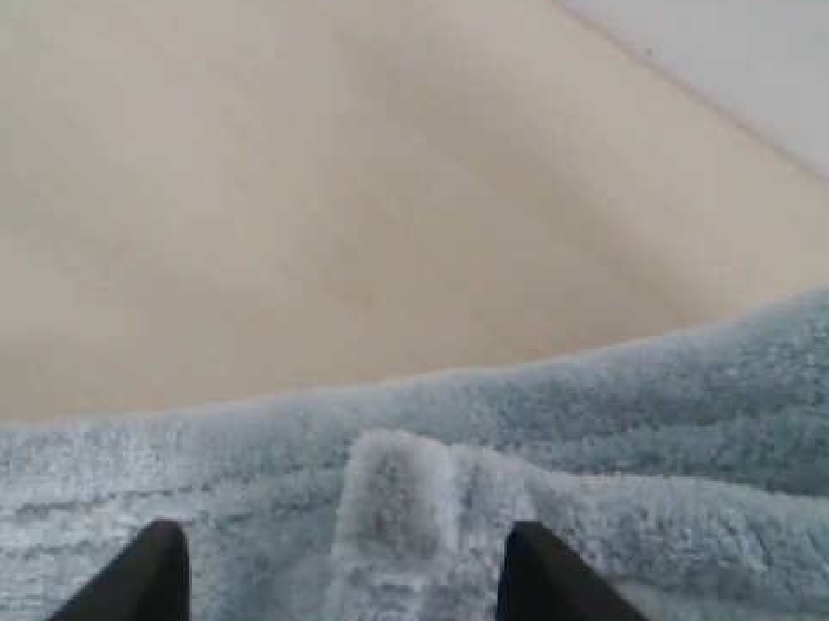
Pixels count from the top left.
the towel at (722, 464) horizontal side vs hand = right
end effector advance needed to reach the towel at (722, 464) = 0.023 m
